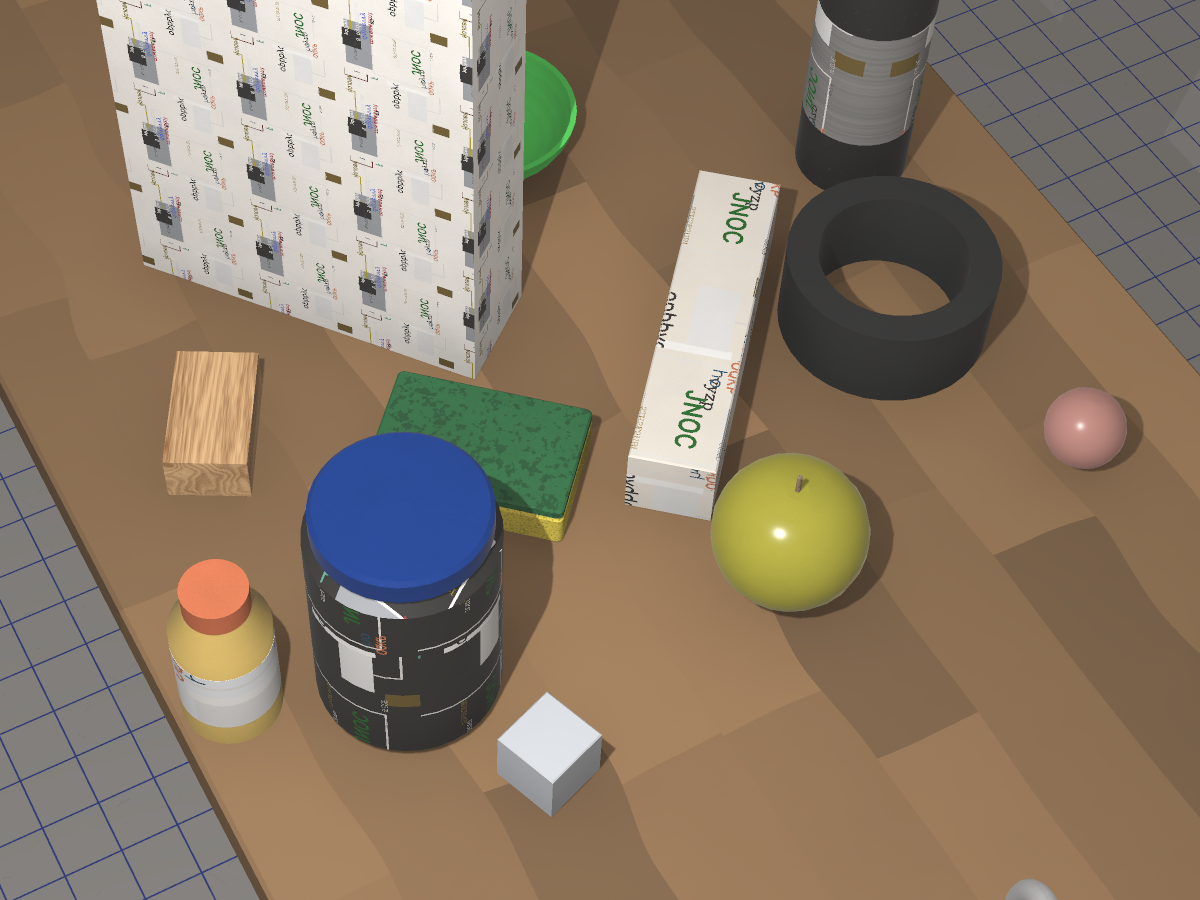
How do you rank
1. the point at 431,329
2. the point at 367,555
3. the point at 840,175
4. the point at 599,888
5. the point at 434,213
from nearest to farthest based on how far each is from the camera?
the point at 367,555
the point at 599,888
the point at 434,213
the point at 431,329
the point at 840,175

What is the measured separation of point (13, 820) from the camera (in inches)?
76.84

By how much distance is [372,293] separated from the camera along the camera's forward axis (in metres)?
1.177

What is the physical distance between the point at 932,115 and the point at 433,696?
1.568ft

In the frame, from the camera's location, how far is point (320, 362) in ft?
3.948

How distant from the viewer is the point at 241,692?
1043mm

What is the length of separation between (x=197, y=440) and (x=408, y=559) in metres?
0.207

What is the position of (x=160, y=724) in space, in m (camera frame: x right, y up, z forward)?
(-0.367, -0.229, 2.008)

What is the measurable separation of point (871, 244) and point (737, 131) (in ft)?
0.366

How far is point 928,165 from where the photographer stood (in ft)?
4.255

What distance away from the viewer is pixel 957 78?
8.149 feet

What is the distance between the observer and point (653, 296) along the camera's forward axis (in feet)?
4.056

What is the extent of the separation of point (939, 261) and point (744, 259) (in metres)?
0.108

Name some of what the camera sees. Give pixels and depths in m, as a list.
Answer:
- box (702, 347): 1.166 m

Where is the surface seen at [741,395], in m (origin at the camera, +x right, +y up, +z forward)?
(0.071, 0.027, 1.201)

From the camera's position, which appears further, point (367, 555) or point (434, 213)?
point (434, 213)

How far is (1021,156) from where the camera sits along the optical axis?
2.423 metres

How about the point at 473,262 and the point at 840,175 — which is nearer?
the point at 473,262
